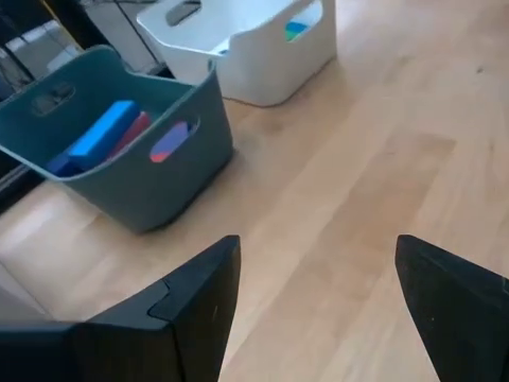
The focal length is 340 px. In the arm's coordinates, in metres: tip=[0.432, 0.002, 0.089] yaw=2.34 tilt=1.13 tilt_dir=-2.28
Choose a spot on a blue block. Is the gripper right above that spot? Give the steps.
Blue block: pixel (91, 149)
Going straight down, the gripper lands at: (340, 357)
Gap right in the picture ≈ -0.185 m
Gap up in the picture ≈ 0.165 m
Picture right, in the arm's axes = (cos(yaw), sin(yaw)) = (cos(2.34), sin(2.34)) = (-0.696, 0.718)
Picture up, in the arm's axes = (-sin(yaw), cos(yaw)) = (-0.718, -0.696)
Move = gap right * picture right + gap up * picture up = -0.185 * (-0.696, 0.718) + 0.165 * (-0.718, -0.696) = (0.010, -0.248) m
Goal = tip + move = (0.432, 0.002) + (0.010, -0.248) = (0.442, -0.246) m
Distance to move = sqrt(0.010^2 + (-0.248)^2) = 0.248 m
Lined up (within 0.02 m)? 0.248 >= 0.02, so no
